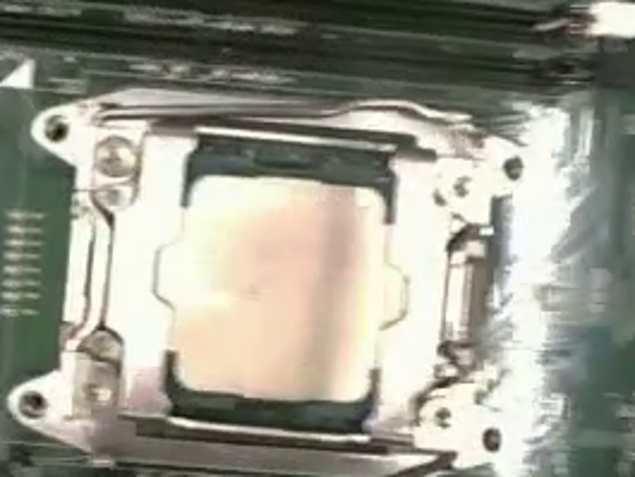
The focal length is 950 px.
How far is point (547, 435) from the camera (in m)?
0.199
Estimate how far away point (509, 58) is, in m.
0.198
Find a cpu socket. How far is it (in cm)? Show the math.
Position in the image: (283, 257)
Opposite edges: (68, 276), (487, 294)
Apparent span = √((487 - 68)² + (294 - 276)²) = 419 px
Actual span ≈ 8.6 cm
Depth = focal length · actual span / apparent span = 950 · 8.6 / 419 = 19.5 cm
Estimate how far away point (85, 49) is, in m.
0.196
